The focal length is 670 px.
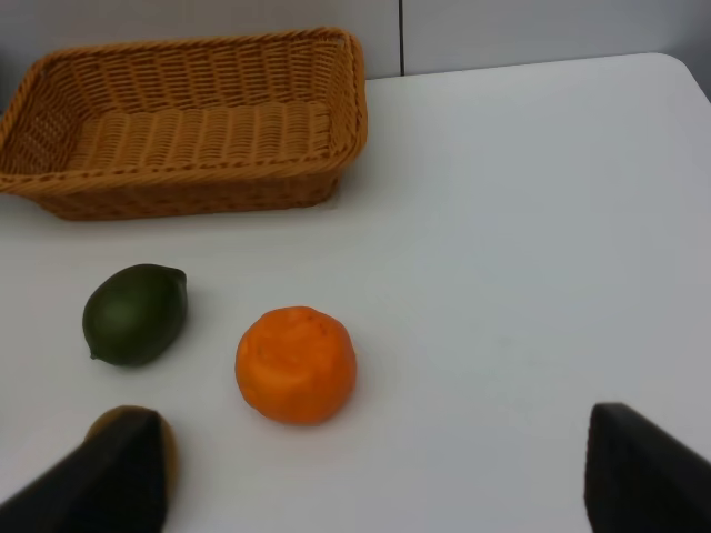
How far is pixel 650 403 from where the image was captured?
41.8 cm

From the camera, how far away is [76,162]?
63.1 centimetres

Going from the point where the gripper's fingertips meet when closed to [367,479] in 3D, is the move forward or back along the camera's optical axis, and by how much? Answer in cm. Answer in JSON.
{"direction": "forward", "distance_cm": 27.7}

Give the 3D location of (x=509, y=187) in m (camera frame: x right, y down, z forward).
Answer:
(0.126, -0.067, 0.565)

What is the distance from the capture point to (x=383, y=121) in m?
0.641

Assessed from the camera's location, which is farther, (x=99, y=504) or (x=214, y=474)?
(x=214, y=474)

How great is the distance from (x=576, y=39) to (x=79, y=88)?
0.486 meters

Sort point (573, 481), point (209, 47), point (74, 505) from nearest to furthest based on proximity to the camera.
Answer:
1. point (74, 505)
2. point (573, 481)
3. point (209, 47)

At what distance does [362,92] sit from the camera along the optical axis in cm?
57.1

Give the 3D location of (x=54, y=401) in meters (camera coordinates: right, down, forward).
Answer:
(-0.197, 0.087, 0.446)

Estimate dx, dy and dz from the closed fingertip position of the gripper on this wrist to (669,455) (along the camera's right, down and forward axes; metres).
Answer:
(0.041, -0.003, -0.024)

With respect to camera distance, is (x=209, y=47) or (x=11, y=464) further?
(x=209, y=47)

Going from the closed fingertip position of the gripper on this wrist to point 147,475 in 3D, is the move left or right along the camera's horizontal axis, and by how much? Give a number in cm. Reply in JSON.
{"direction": "left", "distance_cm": 3.6}

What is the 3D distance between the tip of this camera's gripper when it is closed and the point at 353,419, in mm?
310

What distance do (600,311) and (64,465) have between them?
42.9 centimetres

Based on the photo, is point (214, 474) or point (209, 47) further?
point (209, 47)

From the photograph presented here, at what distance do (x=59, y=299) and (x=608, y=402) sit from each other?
15.40 inches

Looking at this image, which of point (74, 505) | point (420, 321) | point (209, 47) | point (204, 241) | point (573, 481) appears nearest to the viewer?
point (74, 505)

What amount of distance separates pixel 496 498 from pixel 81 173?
0.369 m

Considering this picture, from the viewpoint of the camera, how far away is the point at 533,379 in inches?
17.14

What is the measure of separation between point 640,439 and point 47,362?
0.448 metres

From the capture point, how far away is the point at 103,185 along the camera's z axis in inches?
19.70

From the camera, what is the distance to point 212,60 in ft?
2.124

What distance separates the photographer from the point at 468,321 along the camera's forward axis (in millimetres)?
471

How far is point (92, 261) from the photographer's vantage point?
53.4 centimetres

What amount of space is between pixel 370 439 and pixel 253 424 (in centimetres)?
7.4

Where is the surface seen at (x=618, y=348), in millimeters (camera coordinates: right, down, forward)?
(171, 53, 448)
